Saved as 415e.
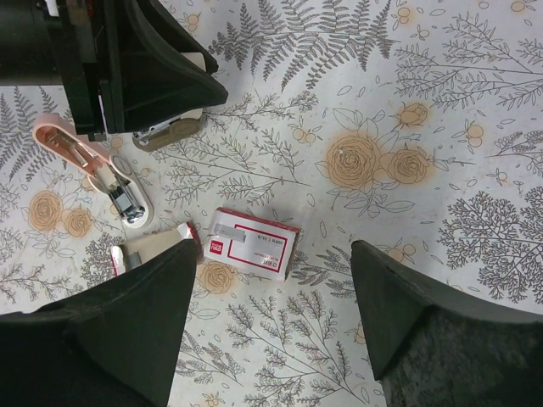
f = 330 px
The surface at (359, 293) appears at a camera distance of 13.6 cm.
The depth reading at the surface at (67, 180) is 31.3 cm.
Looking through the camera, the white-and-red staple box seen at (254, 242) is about 25.1 cm away.
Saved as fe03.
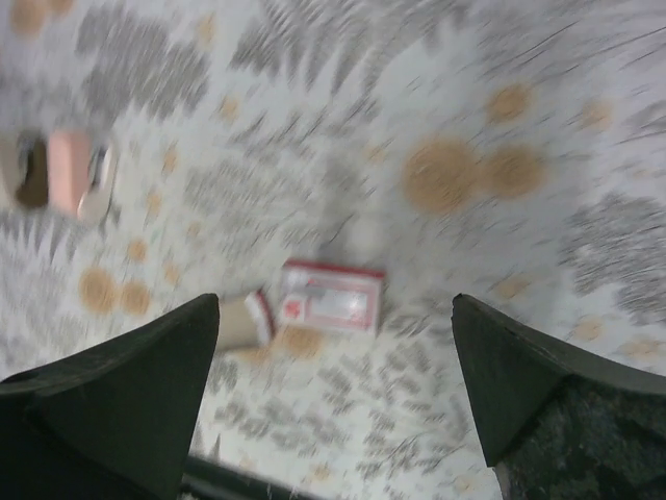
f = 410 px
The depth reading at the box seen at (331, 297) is 25.9 cm.
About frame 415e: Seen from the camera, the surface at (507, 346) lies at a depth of 4.9 cm.
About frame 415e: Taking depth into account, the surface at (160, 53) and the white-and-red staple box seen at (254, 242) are 14.0 cm apart.
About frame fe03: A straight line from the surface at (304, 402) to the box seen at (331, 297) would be 8.6 cm long.
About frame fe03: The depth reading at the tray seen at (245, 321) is 29.3 cm.
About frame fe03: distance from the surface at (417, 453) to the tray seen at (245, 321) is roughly 14.8 cm
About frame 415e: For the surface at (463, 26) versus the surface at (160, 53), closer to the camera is the surface at (160, 53).
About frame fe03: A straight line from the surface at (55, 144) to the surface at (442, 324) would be 29.4 cm long.
